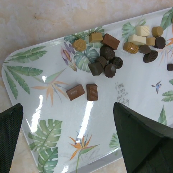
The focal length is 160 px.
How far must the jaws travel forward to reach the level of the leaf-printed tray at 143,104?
About 134 mm.
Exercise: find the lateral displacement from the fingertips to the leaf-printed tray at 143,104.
Right by 188 mm.
